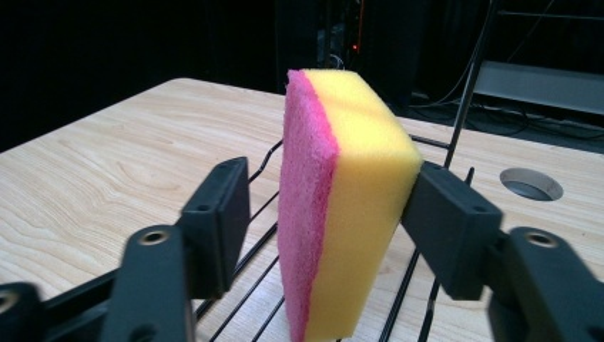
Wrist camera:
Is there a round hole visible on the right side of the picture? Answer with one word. Yes
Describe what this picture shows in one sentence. A yellow and pink sponge sits between the dark fingers of a gripper, with a black wire rack and a light wooden table around it.
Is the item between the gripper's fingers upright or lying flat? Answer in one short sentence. It is upright.
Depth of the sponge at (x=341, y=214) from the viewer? The camera is 90 millimetres from the sponge at (x=341, y=214).
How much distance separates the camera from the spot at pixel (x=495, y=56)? It's about 1454 millimetres away.
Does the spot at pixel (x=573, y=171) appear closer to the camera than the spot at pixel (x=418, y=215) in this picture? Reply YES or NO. NO
